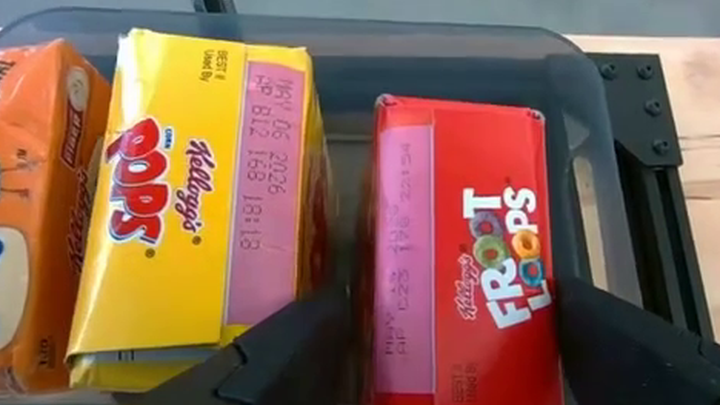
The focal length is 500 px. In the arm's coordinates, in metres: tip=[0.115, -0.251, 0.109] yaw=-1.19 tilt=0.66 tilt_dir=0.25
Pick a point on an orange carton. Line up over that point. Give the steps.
Orange carton: pixel (14, 99)
Spot straight below the gripper: (462, 306)
Error right in the image: about -0.092 m
Error up in the image: about 0.038 m
Image right, in the arm's axes = (cos(yaw), sin(yaw)) = (cos(-1.19), sin(-1.19)) = (0.372, -0.928)
Image up, in the arm's axes = (-sin(yaw), cos(yaw)) = (0.928, 0.372)
Move = error right * image right + error up * image up = -0.092 * (0.372, -0.928) + 0.038 * (0.928, 0.372) = (0.001, 0.100) m
New position = tip + move = (0.115, -0.251) + (0.001, 0.100) = (0.116, -0.151) m
Length of the move = sqrt(0.001^2 + 0.100^2) = 0.100 m
Lined up before moving (within 0.02 m)? 0.100 >= 0.02, so no
